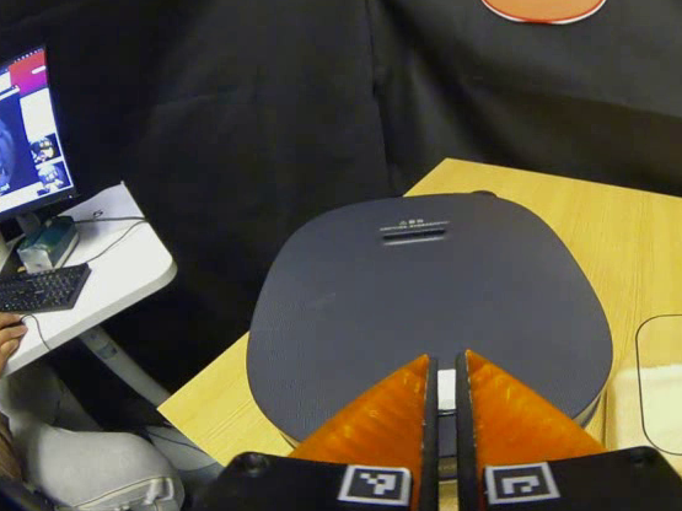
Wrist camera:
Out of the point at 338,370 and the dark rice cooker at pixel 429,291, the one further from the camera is the dark rice cooker at pixel 429,291.
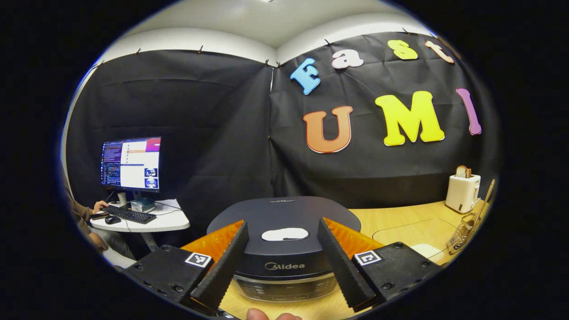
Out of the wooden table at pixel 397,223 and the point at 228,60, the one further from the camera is the point at 228,60.
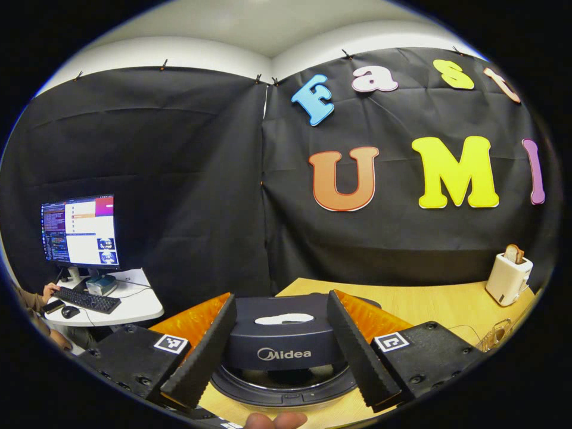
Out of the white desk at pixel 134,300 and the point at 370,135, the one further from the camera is the point at 370,135.
